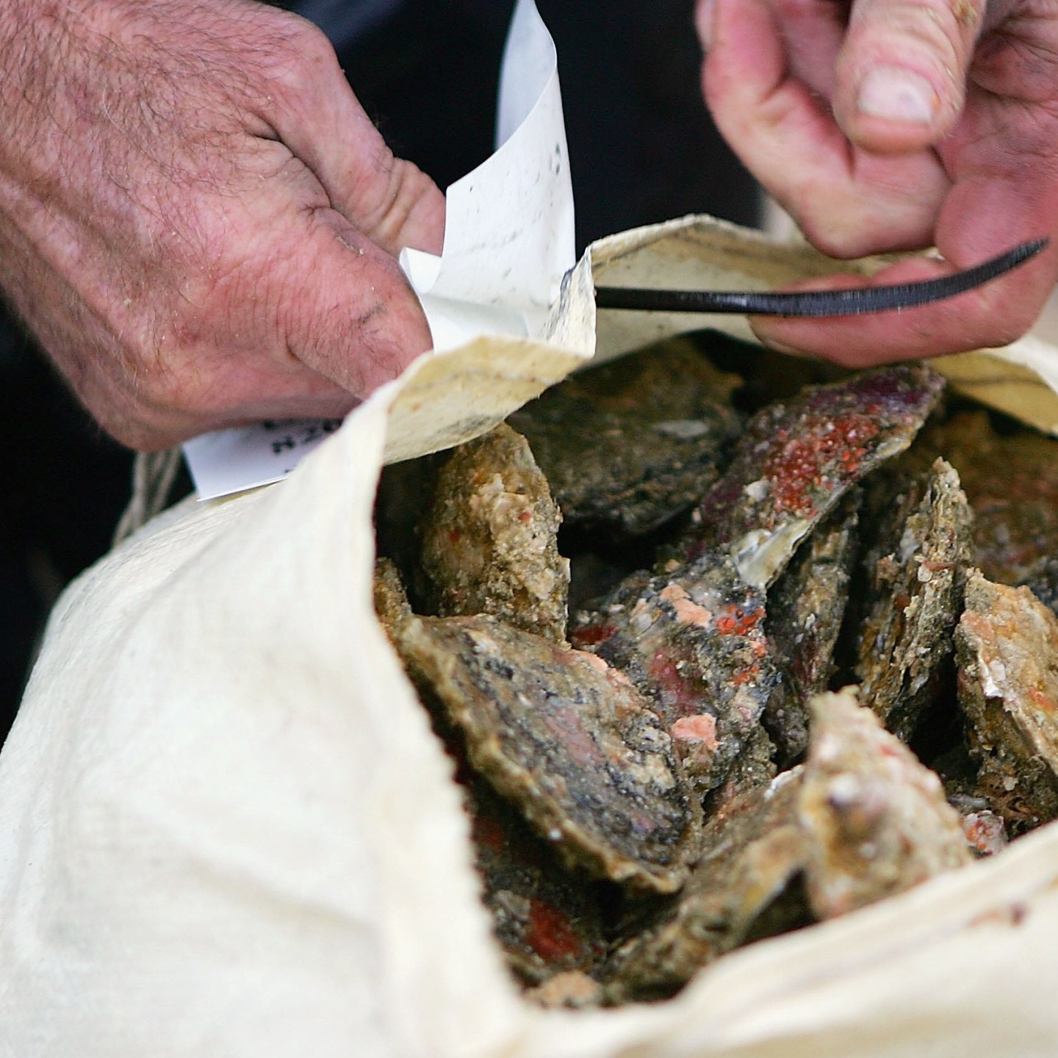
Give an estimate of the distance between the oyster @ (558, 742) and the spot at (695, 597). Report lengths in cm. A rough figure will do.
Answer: ~7 centimeters
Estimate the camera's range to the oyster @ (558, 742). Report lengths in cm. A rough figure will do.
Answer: It's 35 centimeters away.
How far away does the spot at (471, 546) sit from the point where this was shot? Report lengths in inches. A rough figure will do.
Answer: It's about 15 inches away.
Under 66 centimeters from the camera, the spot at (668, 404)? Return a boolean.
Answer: true
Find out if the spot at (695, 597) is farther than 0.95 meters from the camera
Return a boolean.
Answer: false
